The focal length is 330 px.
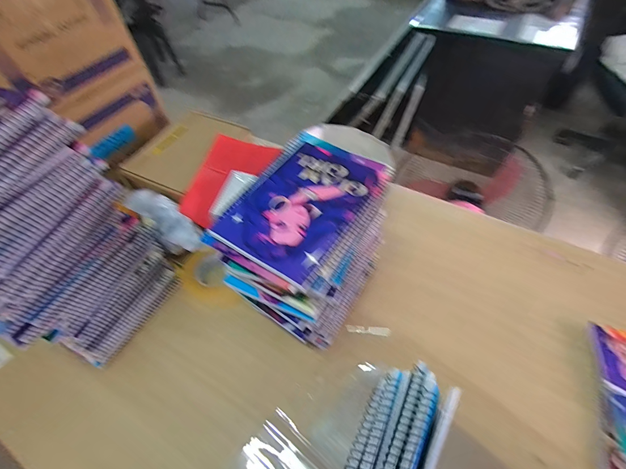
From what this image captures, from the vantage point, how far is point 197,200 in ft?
2.545

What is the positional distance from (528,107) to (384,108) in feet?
2.894

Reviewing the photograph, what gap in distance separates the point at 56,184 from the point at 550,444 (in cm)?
76.5

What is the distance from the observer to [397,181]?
1.020 meters

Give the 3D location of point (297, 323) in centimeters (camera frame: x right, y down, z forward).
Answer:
(-2.1, 12.0, 44.1)

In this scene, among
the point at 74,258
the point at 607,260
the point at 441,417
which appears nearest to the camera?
the point at 441,417

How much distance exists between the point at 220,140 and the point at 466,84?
5.718ft

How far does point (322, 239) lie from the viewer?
1.228ft

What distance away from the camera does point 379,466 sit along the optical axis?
0.848 feet

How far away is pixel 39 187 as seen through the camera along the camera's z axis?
15.49 inches

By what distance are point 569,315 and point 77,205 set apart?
813 mm

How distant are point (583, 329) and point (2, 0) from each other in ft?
4.257

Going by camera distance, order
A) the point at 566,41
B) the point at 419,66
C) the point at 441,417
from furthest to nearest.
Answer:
the point at 419,66 > the point at 566,41 > the point at 441,417

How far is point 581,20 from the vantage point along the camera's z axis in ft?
5.648

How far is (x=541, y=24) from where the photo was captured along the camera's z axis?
1.736 m

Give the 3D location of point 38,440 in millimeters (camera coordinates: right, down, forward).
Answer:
(-528, 397, 629)

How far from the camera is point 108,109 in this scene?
35.71 inches

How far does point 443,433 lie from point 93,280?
525mm

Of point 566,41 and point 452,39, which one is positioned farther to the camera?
point 452,39

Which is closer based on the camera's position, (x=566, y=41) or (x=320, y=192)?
(x=320, y=192)

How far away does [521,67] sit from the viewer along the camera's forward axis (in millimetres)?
1736

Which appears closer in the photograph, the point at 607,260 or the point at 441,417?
the point at 441,417

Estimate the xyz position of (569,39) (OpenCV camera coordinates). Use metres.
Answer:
(1.269, -0.963, 1.615)
